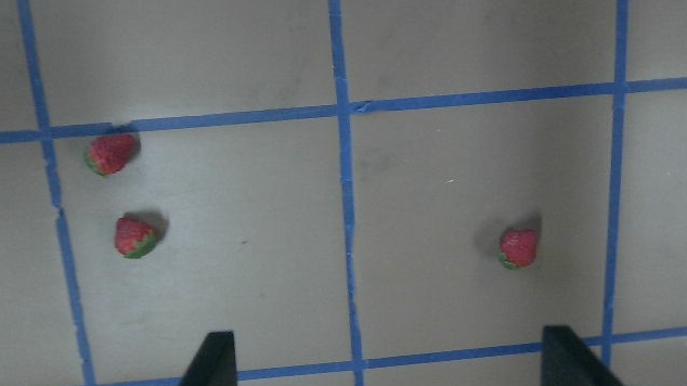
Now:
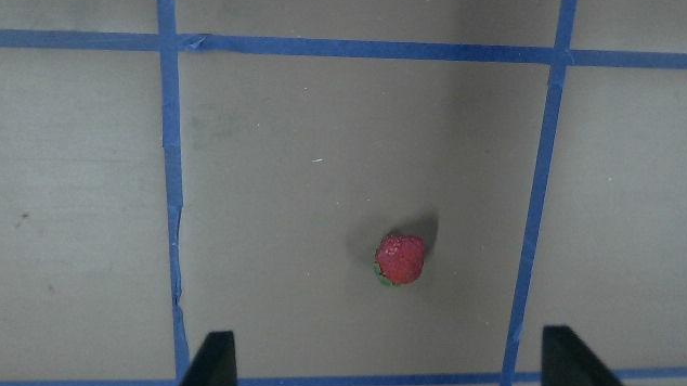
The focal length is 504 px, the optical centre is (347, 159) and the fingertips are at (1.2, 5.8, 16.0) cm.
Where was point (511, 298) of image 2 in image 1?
[603, 273]
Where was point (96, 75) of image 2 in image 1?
[295, 137]
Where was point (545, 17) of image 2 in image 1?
[605, 62]
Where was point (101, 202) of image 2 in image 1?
[298, 226]
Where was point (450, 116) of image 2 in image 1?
[543, 139]
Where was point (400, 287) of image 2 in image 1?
[520, 270]
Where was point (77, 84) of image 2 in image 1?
[282, 144]
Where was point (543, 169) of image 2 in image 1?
[616, 171]
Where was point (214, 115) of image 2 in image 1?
[375, 156]
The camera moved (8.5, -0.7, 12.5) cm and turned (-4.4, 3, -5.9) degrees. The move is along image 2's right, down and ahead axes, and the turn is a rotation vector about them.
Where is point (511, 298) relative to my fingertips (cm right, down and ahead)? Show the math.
Match in image 1: (603, 273)
Lens distortion: small
Corrected for the turn = (603, 273) rotated by (4.4, -3, 5.9) degrees = (556, 254)
Shift in x = 556 - 511 = 45 px
Pixels from centre = 556 - 347 = 209 px
Depth = (focal length * move right - pixels from centre * move ahead) / shift = (504 * 8.5 - 209 * 12.5) / 45 = (4284 - 2612.5) / 45 = 1671.5 / 45 = 37.1 cm
Right of the camera = (x - centre x) * depth / focal length = (511 - 347) * 37.1 / 504 = 12.1 cm
Down from the camera = (y - centre y) * depth / focal length = (298 - 159) * 37.1 / 504 = 10.2 cm
From the fingertips = (right, down, depth) - fingertips = (12.1, 10.2, 37.1) - (1.2, 5.8, 16.0) = (10.9, 4.4, 21.1) cm
If I closed now, would that point be between the fingertips? no
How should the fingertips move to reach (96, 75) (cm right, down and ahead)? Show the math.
Match in image 1: (295, 137)
Lens distortion: small
Corrected for the turn = (295, 137) rotated by (4.4, -3, 5.9) degrees = (272, 91)
Shift in x = 272 - 96 = 176 px
Pixels from centre = 272 - 347 = -75 px
Depth = (focal length * move right - pixels from centre * move ahead) / shift = (504 * 8.5 - (-75) * 12.5) / 176 = (4284 - (-937.5)) / 176 = 5221.5 / 176 = 29.7 cm
Right of the camera = (x - centre x) * depth / focal length = (96 - 347) * 29.7 / 504 = -14.8 cm
Down from the camera = (y - centre y) * depth / focal length = (75 - 159) * 29.7 / 504 = -4.9 cm
From the fingertips = (right, down, depth) - fingertips = (-14.8, -4.9, 29.7) - (1.2, 5.8, 16.0) = (-16.0, -10.7, 13.7) cm
If I closed now, would that point be between the fingertips? no
